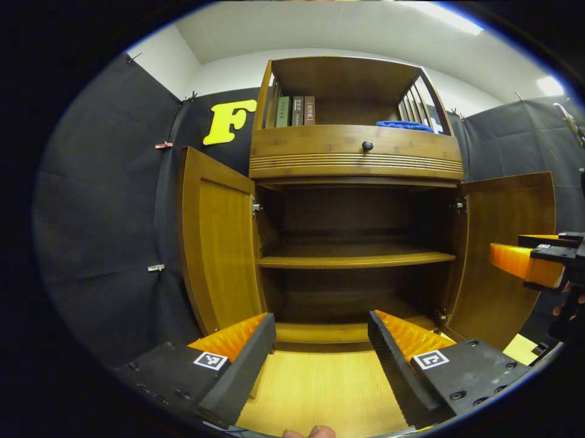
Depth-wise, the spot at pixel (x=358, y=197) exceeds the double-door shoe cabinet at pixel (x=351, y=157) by 37 centimeters.
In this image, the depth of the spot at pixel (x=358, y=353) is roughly 47 centimeters.
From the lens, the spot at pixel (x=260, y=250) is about 52 centimeters away.
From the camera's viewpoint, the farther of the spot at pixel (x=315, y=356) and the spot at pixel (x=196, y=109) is the spot at pixel (x=196, y=109).
